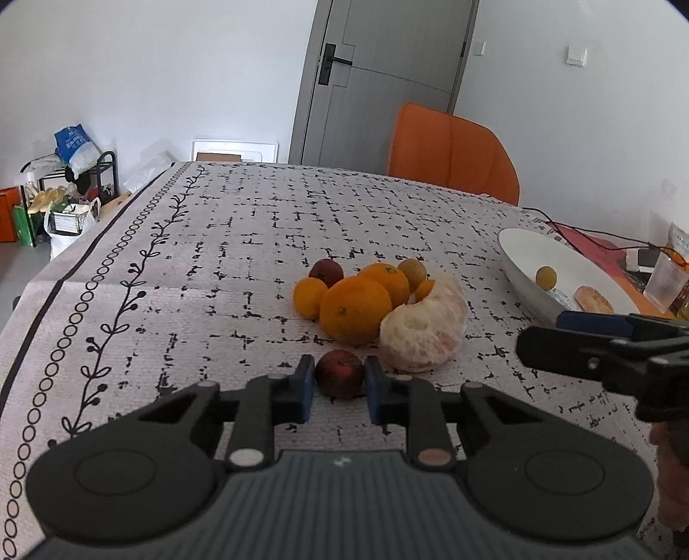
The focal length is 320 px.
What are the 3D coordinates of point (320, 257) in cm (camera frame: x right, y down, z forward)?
(-1.8, -2.5, 26.5)

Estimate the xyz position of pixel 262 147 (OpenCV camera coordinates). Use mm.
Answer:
(-420, -737, 1536)

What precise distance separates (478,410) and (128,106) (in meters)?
1.91

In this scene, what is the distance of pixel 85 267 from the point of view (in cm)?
19.3

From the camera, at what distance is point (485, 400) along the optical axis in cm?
8.3

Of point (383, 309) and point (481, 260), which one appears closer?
point (383, 309)

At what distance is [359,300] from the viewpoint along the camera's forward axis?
176 millimetres

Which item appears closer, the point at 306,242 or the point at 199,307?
the point at 199,307

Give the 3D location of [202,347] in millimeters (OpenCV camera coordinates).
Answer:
(-77, 33, 165)

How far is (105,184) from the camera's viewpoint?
134.2 centimetres

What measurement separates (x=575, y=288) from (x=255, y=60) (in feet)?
5.39

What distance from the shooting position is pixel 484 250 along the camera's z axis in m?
0.36

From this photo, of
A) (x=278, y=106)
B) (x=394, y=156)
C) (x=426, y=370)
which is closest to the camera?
(x=426, y=370)

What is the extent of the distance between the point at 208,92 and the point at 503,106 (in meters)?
1.46

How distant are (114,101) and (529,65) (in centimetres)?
206.0

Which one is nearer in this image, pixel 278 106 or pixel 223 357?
pixel 223 357

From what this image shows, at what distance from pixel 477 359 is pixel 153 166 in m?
1.61

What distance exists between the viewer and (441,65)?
1424mm

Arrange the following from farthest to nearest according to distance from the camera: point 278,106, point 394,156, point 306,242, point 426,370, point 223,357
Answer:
point 278,106 → point 394,156 → point 306,242 → point 426,370 → point 223,357

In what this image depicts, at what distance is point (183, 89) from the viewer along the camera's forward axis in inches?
49.67

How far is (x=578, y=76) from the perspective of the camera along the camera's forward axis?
2.463ft

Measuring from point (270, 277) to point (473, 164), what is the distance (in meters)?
0.84

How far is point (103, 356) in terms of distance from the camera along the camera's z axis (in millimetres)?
140
